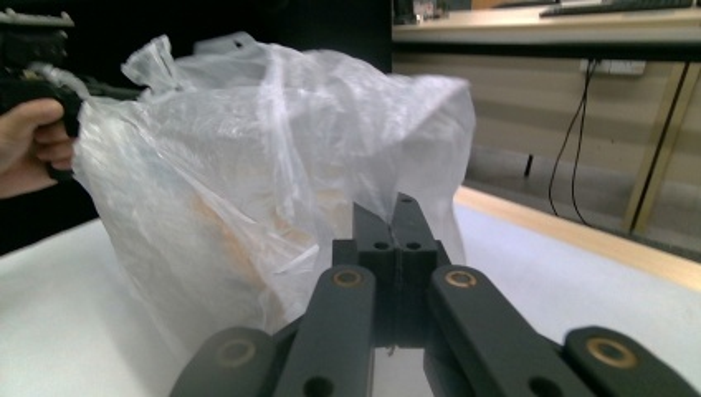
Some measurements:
Question: what is distance of the surface at 139,338 to the camera
Answer in a sentence.
Answer: The depth of the surface at 139,338 is 0.34 m.

Question: What's the distance from my viewpoint to the surface at 569,214? Answer in a sentence.
Answer: In camera coordinates, the surface at 569,214 has a depth of 1.52 m.

Question: the depth at the surface at 586,138? Answer in a sentence.
Answer: The surface at 586,138 has a depth from the camera of 1.32 m.

Question: I want to know how far the surface at 392,196 is from the camera. Answer in a sentence.
Answer: The surface at 392,196 appears at a camera distance of 0.12 m.

Question: Which is nearer in depth, the surface at 566,119 or the surface at 457,306? Answer in a sentence.
Answer: Of the surface at 457,306 and the surface at 566,119, the one nearer the lens is the surface at 457,306.

